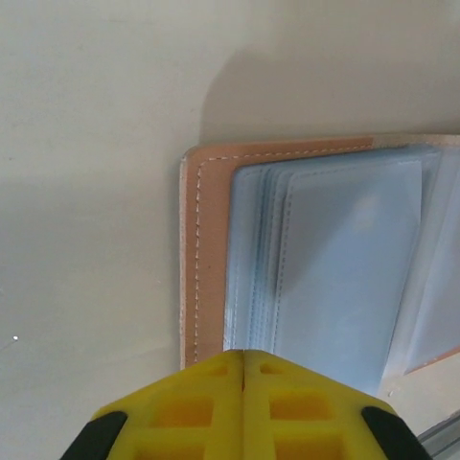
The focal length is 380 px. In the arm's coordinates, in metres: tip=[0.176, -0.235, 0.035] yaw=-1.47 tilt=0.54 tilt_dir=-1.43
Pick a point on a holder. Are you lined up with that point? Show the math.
Holder: at (210, 249)
Going straight down, the gripper lands at: (221, 341)
Gap right in the picture ≈ -0.001 m
Gap up in the picture ≈ 0.029 m
Picture right, in the arm's axes = (cos(yaw), sin(yaw)) = (cos(-1.47), sin(-1.47)) = (0.101, -0.995)
Picture up, in the arm's axes = (-sin(yaw), cos(yaw)) = (0.995, 0.101)
Move = gap right × picture right + gap up × picture up = -0.001 × (0.101, -0.995) + 0.029 × (0.995, 0.101) = (0.029, 0.004) m
Target = tip + move = (0.176, -0.235) + (0.029, 0.004) = (0.205, -0.231) m
Length of the move = √(0.029² + 0.004²) = 0.029 m
Lined up (within 0.02 m)? 0.029 ≥ 0.02, so no
